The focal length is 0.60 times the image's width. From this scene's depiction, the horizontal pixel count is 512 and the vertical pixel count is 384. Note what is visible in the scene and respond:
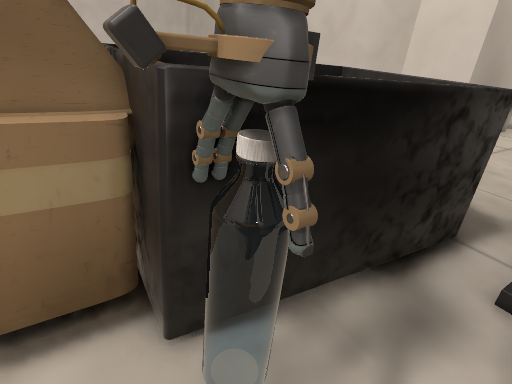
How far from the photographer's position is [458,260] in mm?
585

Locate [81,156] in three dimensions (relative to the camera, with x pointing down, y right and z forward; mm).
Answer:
(-34, -169, 305)

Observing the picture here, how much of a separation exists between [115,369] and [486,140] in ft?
2.17

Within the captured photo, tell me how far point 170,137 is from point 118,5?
6.13m

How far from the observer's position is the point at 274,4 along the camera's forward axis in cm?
16.7

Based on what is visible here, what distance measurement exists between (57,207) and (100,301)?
13.6 cm

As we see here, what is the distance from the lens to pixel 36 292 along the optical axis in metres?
0.33

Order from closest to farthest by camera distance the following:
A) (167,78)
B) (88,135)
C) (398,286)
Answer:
(167,78), (88,135), (398,286)

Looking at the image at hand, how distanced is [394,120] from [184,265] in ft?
1.03

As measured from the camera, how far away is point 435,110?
1.454ft

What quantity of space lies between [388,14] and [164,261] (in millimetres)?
3164

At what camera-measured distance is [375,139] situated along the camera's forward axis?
1.321 ft

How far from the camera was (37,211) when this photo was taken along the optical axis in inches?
11.89

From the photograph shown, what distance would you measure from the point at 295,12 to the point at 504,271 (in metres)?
0.63

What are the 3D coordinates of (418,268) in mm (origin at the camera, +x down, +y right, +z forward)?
(133, 283, 549)

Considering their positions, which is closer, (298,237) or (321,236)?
(298,237)

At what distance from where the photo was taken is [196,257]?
33.3 centimetres

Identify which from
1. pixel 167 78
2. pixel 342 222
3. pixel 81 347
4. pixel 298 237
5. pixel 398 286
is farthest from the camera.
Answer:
pixel 398 286

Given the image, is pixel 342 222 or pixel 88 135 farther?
pixel 342 222

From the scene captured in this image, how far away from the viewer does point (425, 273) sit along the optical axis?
21.15 inches

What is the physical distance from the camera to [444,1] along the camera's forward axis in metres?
1.53

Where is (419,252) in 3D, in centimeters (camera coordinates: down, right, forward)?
(11.5, 31.0, 59.6)
